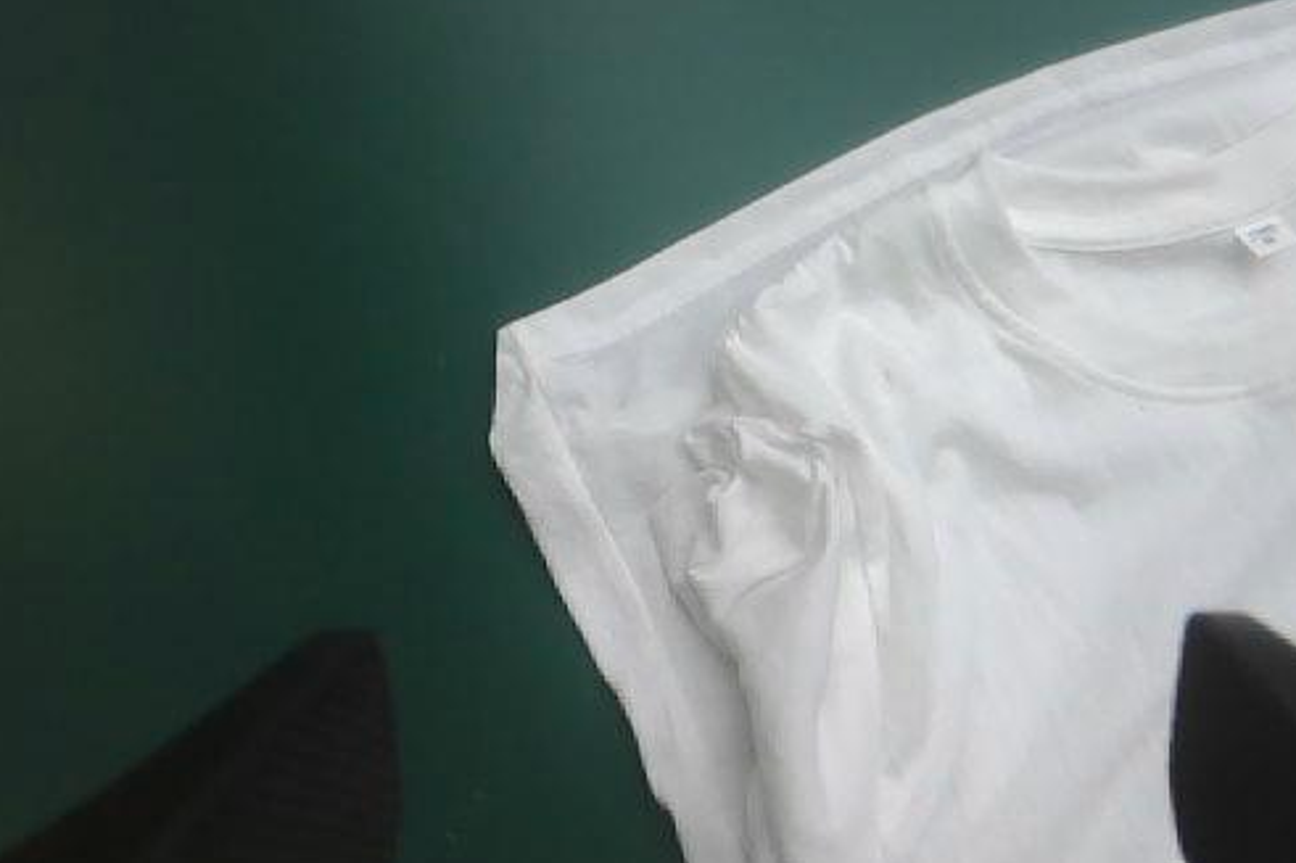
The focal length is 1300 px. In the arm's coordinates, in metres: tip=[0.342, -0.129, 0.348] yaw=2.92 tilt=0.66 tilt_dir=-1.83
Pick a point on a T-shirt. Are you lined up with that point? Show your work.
T-shirt: pixel (1233, 310)
Where the gripper would land if lowered straight down: (757, 754)
Offset right in the picture ≈ 0.154 m
Offset up in the picture ≈ 0.133 m
Picture right, in the arm's axes = (cos(yaw), sin(yaw)) = (cos(2.92), sin(2.92)) = (-0.976, 0.220)
Picture up, in the arm's axes = (-sin(yaw), cos(yaw)) = (-0.220, -0.976)
Move = offset right × picture right + offset up × picture up = 0.154 × (-0.976, 0.220) + 0.133 × (-0.220, -0.976) = (-0.180, -0.096) m
New position = tip + move = (0.342, -0.129) + (-0.180, -0.096) = (0.162, -0.225) m
Distance to move = √((-0.180)² + (-0.096)²) = 0.204 m
Lined up (within 0.02 m)? 0.204 ≥ 0.02, so no
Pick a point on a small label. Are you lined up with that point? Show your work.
Small label: pixel (1268, 236)
Where the gripper would land if lowered straight down: (757, 754)
Offset right in the picture ≈ 0.167 m
Offset up in the picture ≈ 0.158 m
Picture right, in the arm's axes = (cos(yaw), sin(yaw)) = (cos(2.92), sin(2.92)) = (-0.976, 0.220)
Picture up, in the arm's axes = (-sin(yaw), cos(yaw)) = (-0.220, -0.976)
Move = offset right × picture right + offset up × picture up = 0.167 × (-0.976, 0.220) + 0.158 × (-0.220, -0.976) = (-0.198, -0.117) m
New position = tip + move = (0.342, -0.129) + (-0.198, -0.117) = (0.144, -0.246) m
Distance to move = √((-0.198)² + (-0.117)²) = 0.230 m
Lined up (within 0.02 m)? 0.230 ≥ 0.02, so no
